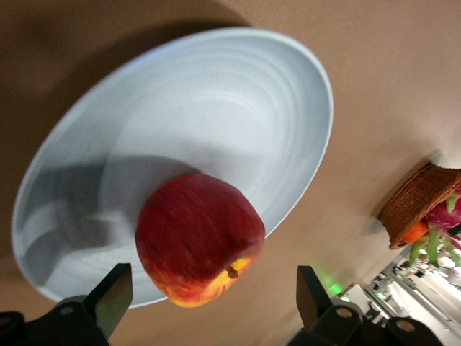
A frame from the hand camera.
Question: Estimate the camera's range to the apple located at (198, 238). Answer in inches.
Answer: I'd say 5.3 inches.

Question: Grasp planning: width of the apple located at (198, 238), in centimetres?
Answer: Approximately 6.7 centimetres.

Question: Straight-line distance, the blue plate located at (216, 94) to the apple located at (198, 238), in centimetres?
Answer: Just about 7.7 centimetres.

